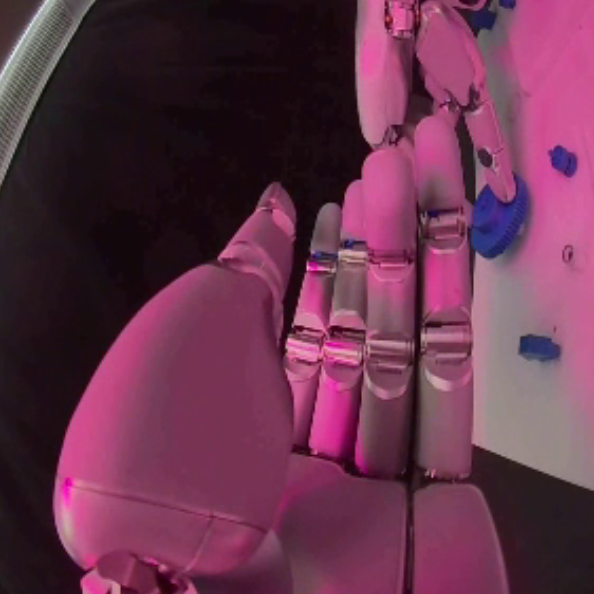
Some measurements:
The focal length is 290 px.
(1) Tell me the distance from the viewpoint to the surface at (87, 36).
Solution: 812 mm.
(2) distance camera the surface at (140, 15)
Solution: 796 mm.
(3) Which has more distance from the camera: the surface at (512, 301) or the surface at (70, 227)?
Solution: The surface at (70, 227).
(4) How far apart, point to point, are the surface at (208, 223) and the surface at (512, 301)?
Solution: 668 mm.
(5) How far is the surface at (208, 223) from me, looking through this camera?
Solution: 713 mm.
